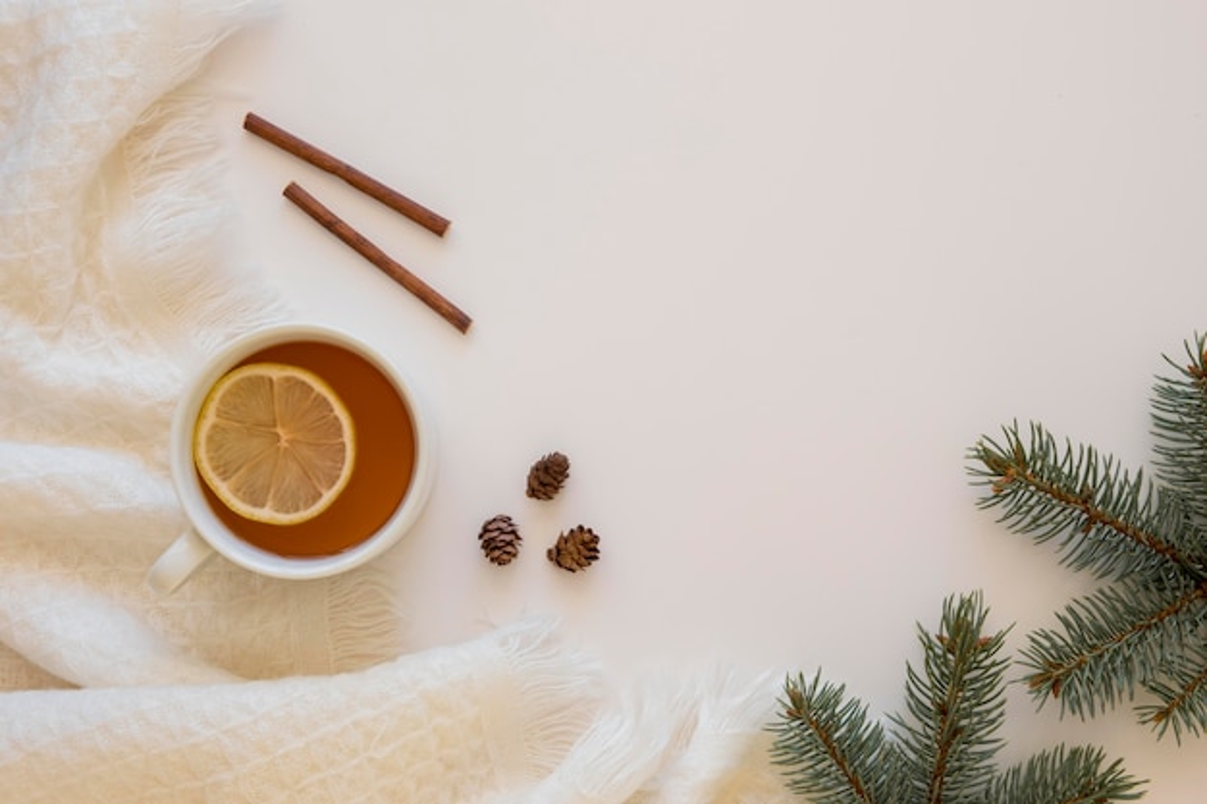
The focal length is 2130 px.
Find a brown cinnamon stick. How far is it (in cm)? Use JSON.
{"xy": [346, 174], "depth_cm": 75.8}
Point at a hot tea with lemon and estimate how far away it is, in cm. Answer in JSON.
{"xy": [303, 448], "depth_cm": 74.0}
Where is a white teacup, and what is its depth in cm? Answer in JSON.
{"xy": [359, 490], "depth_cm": 74.1}
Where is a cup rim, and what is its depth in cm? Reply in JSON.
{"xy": [249, 550], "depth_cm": 73.9}
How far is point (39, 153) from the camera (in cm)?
75.5
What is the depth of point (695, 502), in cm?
75.2
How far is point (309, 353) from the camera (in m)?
0.740
